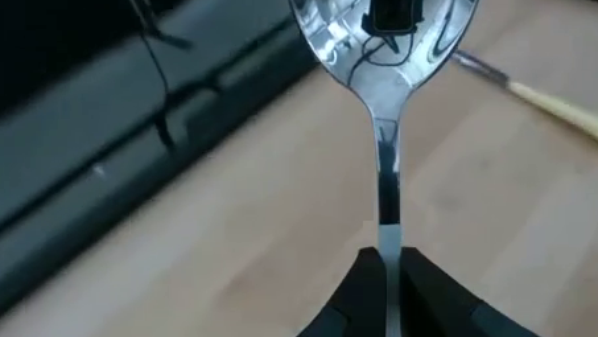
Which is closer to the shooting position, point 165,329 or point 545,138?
point 165,329

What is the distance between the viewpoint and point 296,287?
31.1 centimetres

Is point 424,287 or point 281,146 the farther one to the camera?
point 281,146

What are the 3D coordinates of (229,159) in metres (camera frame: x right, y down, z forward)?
(-0.062, -0.008, 0.399)

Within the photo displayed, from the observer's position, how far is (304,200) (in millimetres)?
357

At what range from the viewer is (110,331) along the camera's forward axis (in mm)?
319

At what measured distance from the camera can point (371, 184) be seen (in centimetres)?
35.4

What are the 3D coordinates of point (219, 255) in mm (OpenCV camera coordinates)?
(-61, 68, 339)

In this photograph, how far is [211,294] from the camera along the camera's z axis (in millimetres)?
321

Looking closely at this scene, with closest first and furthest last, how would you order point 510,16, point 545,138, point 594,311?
point 594,311 < point 545,138 < point 510,16

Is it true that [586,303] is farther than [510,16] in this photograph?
No

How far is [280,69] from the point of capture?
44.4 cm

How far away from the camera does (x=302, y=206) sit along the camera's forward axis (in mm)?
352

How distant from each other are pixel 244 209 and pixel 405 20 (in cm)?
28.5

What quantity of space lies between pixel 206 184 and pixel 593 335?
31.4 cm

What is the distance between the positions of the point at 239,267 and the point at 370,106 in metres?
0.257

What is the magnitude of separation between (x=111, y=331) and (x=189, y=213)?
0.343 feet

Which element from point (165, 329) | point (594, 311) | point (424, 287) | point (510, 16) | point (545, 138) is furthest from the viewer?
point (510, 16)

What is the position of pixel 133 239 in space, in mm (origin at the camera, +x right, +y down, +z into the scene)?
(-134, 59, 364)

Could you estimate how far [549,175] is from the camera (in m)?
0.324

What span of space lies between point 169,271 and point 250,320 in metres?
0.080

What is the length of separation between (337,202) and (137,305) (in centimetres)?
16.9

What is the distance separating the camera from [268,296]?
12.25 inches
